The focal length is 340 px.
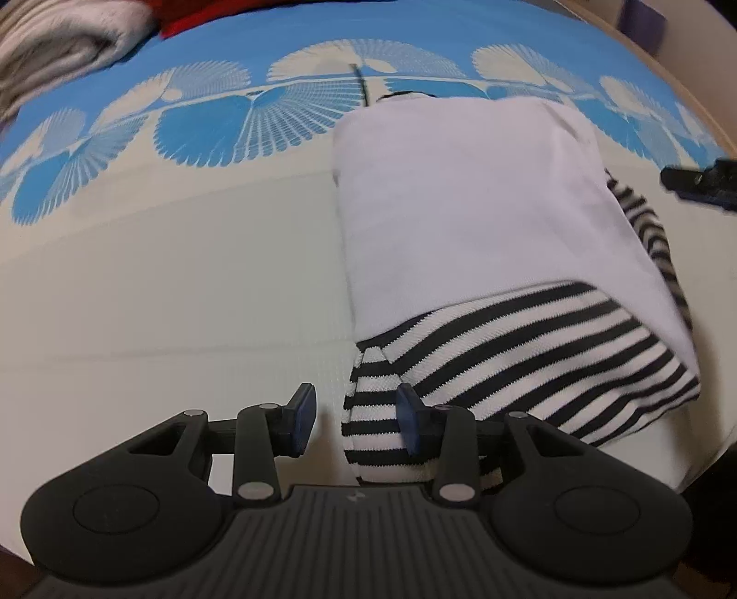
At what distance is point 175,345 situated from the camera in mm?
240

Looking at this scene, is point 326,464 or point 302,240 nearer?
point 326,464

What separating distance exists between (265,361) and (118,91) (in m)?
0.61

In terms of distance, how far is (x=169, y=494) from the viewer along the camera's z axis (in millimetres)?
53

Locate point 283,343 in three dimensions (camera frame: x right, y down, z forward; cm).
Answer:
(-5.6, 2.4, 23.7)

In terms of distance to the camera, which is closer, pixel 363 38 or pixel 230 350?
pixel 230 350

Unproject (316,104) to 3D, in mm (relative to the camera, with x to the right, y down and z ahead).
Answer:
(-57, -250, 366)

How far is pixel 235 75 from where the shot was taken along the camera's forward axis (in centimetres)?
40.6

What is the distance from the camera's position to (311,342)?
0.24 meters

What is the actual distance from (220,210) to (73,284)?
183mm

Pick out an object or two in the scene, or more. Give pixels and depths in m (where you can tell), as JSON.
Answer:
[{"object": "bedcover", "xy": [161, 295], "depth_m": 0.258}, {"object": "garment", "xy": [469, 221]}]

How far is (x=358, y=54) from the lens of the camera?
1.416 ft

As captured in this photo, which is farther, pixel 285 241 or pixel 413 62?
pixel 413 62

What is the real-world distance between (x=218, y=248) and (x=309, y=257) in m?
0.08

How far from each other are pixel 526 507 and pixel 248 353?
21.5 cm

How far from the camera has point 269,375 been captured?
228mm

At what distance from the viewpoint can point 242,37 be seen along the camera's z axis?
1.553 ft

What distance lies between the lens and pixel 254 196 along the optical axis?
0.29 metres
